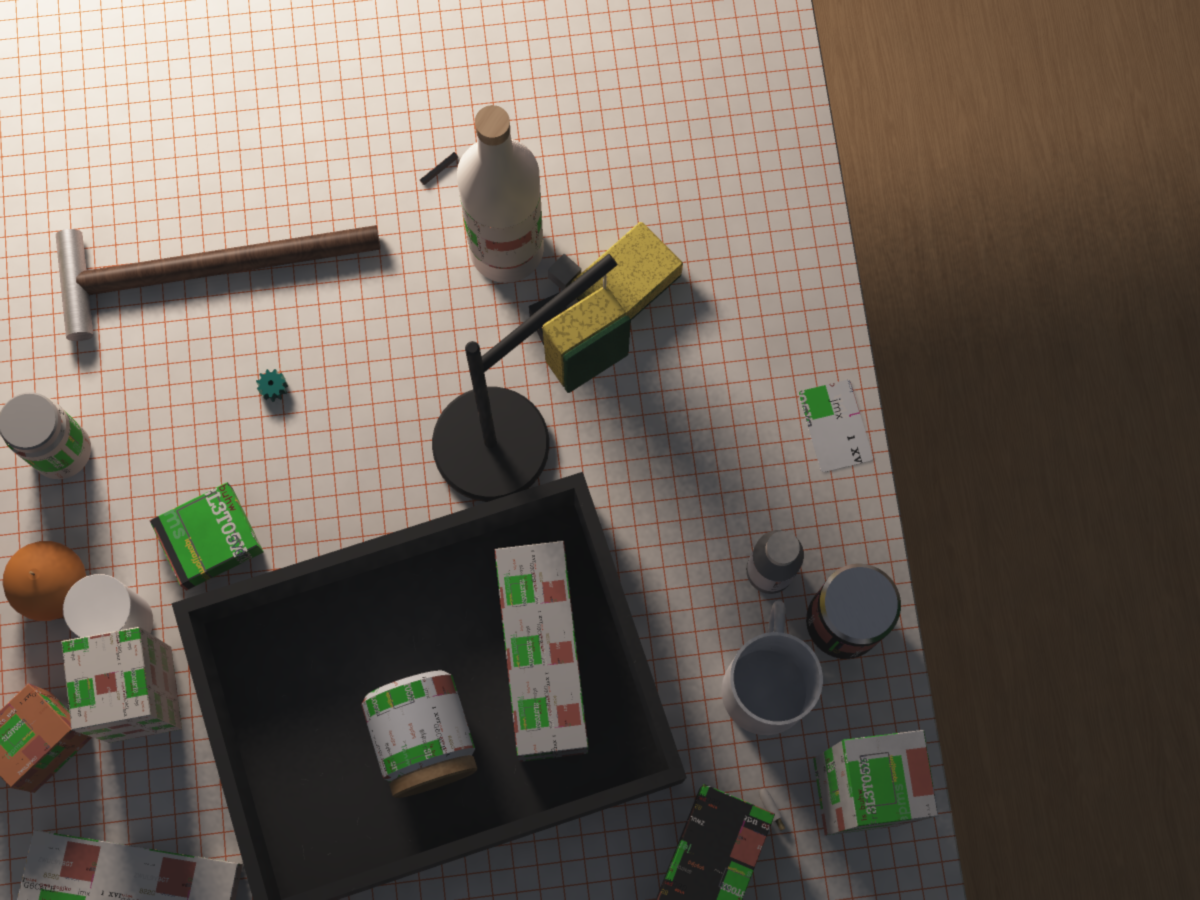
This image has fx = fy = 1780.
[request] In this picture, how far from the camera is the sponge @ (638, 270) (feet)? Tell me briefly.
[reply] The sponge @ (638, 270) lies at roughly 5.8 ft from the camera.
[request] Measure the straight-line distance from the sponge @ (638, 270) to the can @ (853, 611). I need it in feet. Tell me briefly.
[reply] Measured in 3D, the distance from the sponge @ (638, 270) to the can @ (853, 611) is 1.3 ft.
[request] How distant is the spot at (34, 54) from the box @ (35, 738) (feet)? Tell me briefly.
[reply] As the crow flies, the box @ (35, 738) to the spot at (34, 54) is 2.4 ft.
[request] How far from the camera would you say the spot at (931, 624) is (feet)? Tell me briefly.
[reply] In camera coordinates, the spot at (931, 624) has a depth of 7.9 ft.
[request] Roughly how far is the cylinder @ (104, 607) from the spot at (412, 775) in the actual scene (feet)? Tell me briefly.
[reply] As the crow flies, the cylinder @ (104, 607) to the spot at (412, 775) is 1.1 ft.
[request] What's the camera's distance to the box @ (35, 738) (feet)? Tell me briefly.
[reply] From the lens, the box @ (35, 738) is about 5.3 ft away.
[request] Looking at this photo, what's the depth of the can @ (853, 611) (feet)? Tell me briefly.
[reply] The z-distance from the camera to the can @ (853, 611) is 5.3 ft.
